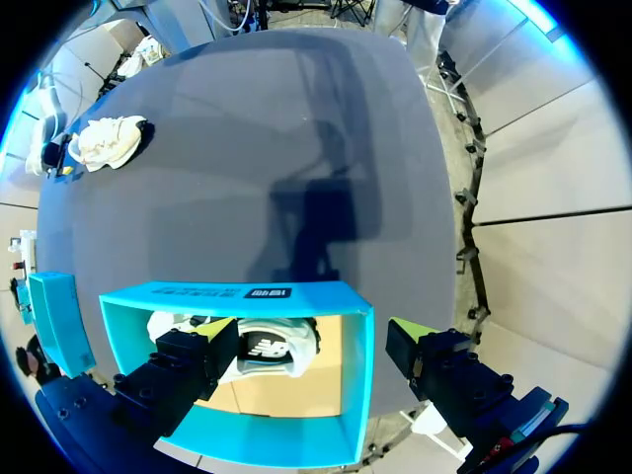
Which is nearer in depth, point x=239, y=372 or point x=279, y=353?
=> Point x=239, y=372
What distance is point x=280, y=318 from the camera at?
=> Approximately 24.3 centimetres
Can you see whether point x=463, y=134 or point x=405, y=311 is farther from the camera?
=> Point x=463, y=134
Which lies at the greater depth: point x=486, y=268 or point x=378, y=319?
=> Point x=486, y=268
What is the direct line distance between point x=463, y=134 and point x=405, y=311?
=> Approximately 165.4 centimetres
